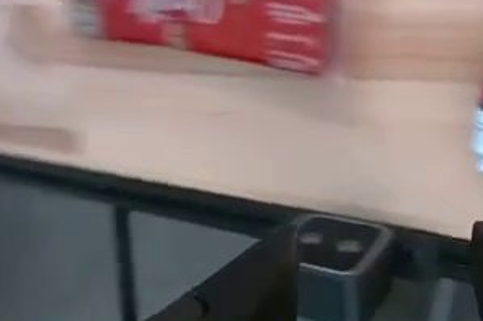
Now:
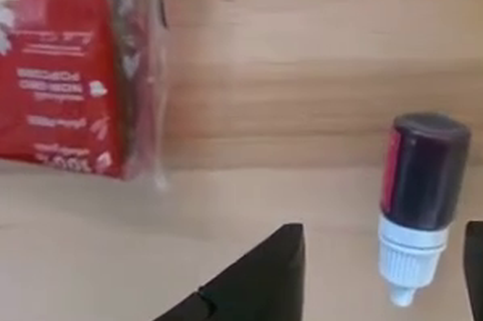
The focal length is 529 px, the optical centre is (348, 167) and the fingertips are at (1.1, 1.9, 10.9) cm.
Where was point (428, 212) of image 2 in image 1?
out of view
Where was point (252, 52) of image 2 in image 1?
[405, 4]
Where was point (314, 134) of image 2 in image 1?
[439, 58]
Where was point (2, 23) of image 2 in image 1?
out of view
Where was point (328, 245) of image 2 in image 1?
[439, 134]
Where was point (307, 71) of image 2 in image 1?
[439, 18]
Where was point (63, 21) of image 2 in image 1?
out of view
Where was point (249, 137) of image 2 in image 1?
[396, 59]
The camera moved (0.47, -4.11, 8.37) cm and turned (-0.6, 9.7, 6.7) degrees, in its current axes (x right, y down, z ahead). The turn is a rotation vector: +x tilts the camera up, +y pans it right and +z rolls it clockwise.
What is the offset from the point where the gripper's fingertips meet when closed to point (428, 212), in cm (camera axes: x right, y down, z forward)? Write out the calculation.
Match in image 1: out of view, so can't triangulate
Depth ≈ 12.4 cm
Right of the camera = (x − centre x) × depth / focal length = (428 − 348) × 12.4 / 529 = 1.9 cm
Down from the camera = (y − centre y) × depth / focal length = (212 − 167) × 12.4 / 529 = 1.1 cm
Offset = (right, down, depth) − fingertips = (1.9, 1.1, 12.4) − (1.1, 1.9, 10.9) = (0.8, -0.8, 1.5) cm
Between the fingers? no
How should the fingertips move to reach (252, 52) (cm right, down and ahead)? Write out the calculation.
Match in image 1: (405, 4)
Lens distortion: small
With the camera's turn undone = (405, 4) rotated by (0.6, -9.7, -6.7) degrees = (296, -2)
Shift in y = -2 − 52 = -54 px
Pixels from centre = -2 − 167 = -169 px
Depth = (focal length × move down − pixels from centre × move ahead) / shift = (529 × (-4.11) − (-169) × 8.37) / (-54) = (-2174.19 − (-1414.53)) / (-54) = -759.66 / (-54) = 14.1 cm
Right of the camera = (x − centre x) × depth / focal length = (252 − 348) × 14.1 / 529 = -2.6 cm
Down from the camera = (y − centre y) × depth / focal length = (52 − 167) × 14.1 / 529 = -3.1 cm
Offset = (right, down, depth) − fingertips = (-2.6, -3.1, 14.1) − (1.1, 1.9, 10.9) = (-3.7, -5.0, 3.2) cm
Between the fingers? no
